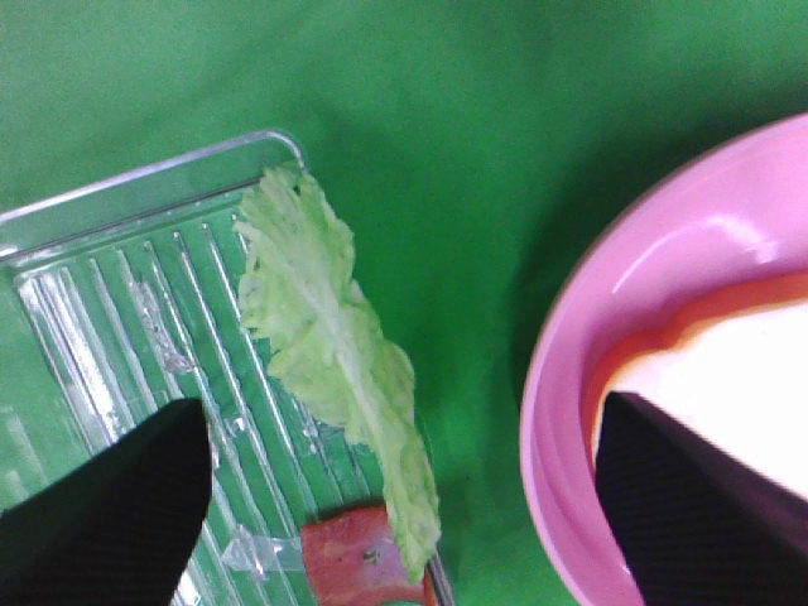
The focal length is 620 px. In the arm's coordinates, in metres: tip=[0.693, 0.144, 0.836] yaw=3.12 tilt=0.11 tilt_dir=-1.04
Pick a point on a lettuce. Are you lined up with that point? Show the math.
Lettuce: at (284, 251)
Going straight down, the gripper lands at: (414, 286)
Offset right in the image ≈ -0.036 m
Offset up in the image ≈ 0.023 m
Image right, in the arm's axes = (cos(yaw), sin(yaw)) = (cos(3.12), sin(3.12)) = (-1.000, 0.022)
Image up, in the arm's axes = (-sin(yaw), cos(yaw)) = (-0.022, -1.000)
Move = offset right * image right + offset up * image up = -0.036 * (-1.000, 0.022) + 0.023 * (-0.022, -1.000) = (0.035, -0.024) m
Goal = tip + move = (0.693, 0.144) + (0.035, -0.024) = (0.728, 0.120) m
Length of the move = sqrt(0.035^2 + (-0.024)^2) = 0.042 m
Lined up (within 0.02 m)? 0.042 >= 0.02, so no
